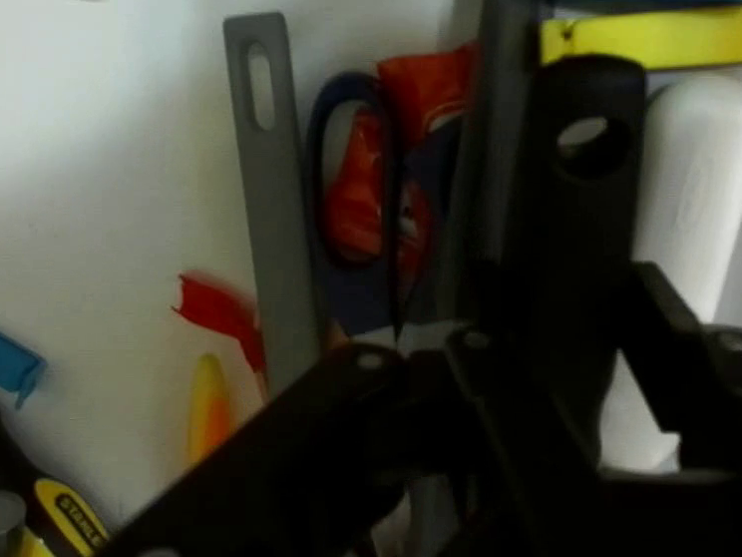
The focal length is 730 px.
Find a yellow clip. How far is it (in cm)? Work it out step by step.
Location: (681, 35)
Opposite edges: (664, 11), (668, 70)
Size in the image = √((668 - 664)² + (70 - 11)²) = 59 px
Actual size ≈ 1.5 cm
Distance from the camera = focal length · actual size / size in the image = 730 · 1.5 / 59 = 18.6 cm
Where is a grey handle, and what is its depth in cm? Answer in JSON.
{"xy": [271, 190], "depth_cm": 22.7}
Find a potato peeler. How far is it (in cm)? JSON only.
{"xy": [575, 211], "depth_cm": 15.2}
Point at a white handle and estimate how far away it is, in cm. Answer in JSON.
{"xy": [700, 170], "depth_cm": 18.5}
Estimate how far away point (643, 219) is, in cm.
19.3
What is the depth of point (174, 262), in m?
0.254
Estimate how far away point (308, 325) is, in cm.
23.3
